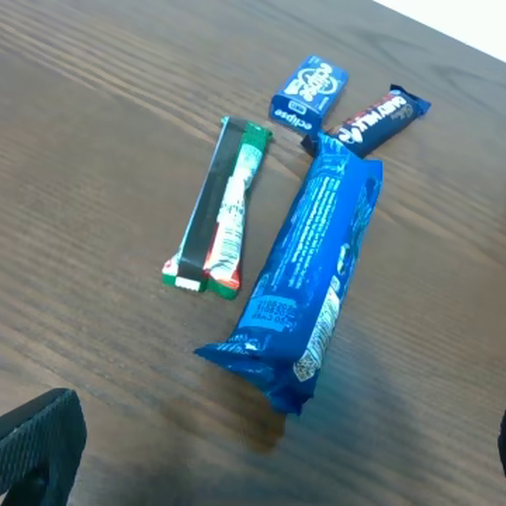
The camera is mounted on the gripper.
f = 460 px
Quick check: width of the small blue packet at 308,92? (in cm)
3.9cm
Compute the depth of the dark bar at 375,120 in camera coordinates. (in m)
0.349m
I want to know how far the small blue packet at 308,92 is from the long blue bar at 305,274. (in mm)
183mm
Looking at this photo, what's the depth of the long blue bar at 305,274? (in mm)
209mm
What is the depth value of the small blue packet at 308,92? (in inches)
13.3in
